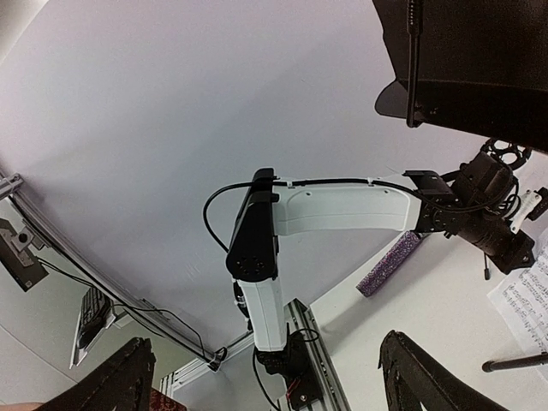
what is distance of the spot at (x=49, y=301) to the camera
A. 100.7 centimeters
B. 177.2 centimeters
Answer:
A
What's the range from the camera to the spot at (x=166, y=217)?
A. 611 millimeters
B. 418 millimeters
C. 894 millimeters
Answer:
A
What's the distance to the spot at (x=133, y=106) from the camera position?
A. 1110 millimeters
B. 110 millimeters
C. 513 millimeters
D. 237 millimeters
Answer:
C
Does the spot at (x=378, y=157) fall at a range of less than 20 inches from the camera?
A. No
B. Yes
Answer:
A
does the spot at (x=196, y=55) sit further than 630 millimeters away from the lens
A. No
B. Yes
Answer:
A
